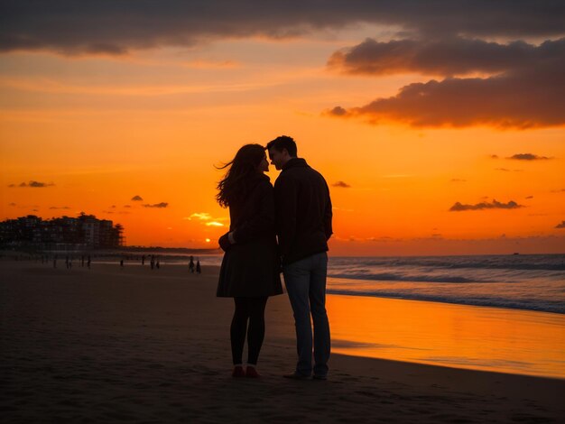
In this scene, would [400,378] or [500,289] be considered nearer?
[400,378]

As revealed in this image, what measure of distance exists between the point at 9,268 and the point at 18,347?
51644 mm

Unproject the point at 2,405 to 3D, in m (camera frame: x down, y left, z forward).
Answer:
(1.33, 1.92, 4.63)

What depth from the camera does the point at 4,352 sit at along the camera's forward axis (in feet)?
23.5

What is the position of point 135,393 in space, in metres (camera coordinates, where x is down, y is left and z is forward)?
(1.40, 1.13, 5.20)

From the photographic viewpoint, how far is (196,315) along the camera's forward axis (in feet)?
49.5

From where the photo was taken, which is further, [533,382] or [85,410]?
[533,382]

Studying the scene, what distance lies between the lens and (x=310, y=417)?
462 centimetres

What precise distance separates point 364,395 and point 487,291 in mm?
23808

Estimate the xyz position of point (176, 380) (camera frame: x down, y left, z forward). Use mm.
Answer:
(1465, 923, 5883)

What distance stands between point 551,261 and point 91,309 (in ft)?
214

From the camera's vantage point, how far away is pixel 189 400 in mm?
5016

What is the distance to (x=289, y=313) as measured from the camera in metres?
16.4

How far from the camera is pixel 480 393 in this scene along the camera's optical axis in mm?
6008

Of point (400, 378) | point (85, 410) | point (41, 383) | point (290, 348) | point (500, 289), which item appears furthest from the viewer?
point (500, 289)

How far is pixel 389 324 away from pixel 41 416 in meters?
10.5

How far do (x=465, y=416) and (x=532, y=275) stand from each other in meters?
40.9

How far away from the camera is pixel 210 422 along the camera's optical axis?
14.3 feet

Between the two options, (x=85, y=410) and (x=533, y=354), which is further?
(x=533, y=354)

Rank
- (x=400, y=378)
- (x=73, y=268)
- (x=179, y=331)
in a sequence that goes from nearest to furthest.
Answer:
(x=400, y=378), (x=179, y=331), (x=73, y=268)

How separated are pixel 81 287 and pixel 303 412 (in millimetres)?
23841

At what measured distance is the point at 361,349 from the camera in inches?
384

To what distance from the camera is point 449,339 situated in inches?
445
